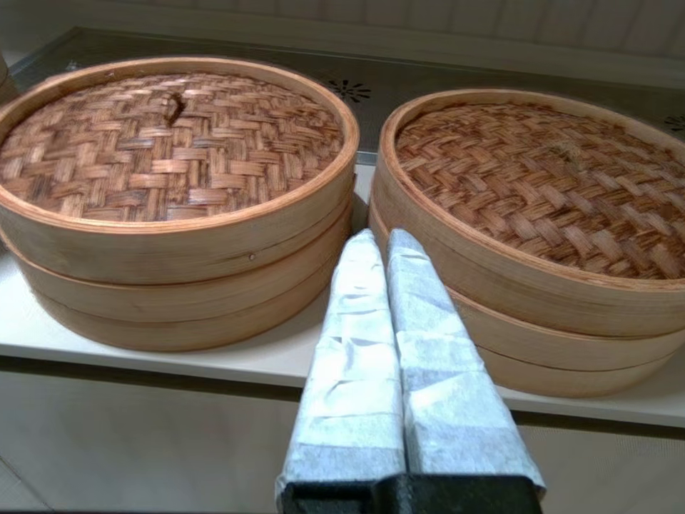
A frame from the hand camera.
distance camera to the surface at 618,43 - 86.0 cm.
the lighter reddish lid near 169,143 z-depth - 33.2 cm.
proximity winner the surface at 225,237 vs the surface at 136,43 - The surface at 225,237.
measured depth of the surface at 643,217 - 31.8 cm.
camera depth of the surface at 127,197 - 29.4 cm.
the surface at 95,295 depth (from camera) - 30.1 cm.
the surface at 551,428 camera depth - 34.1 cm.
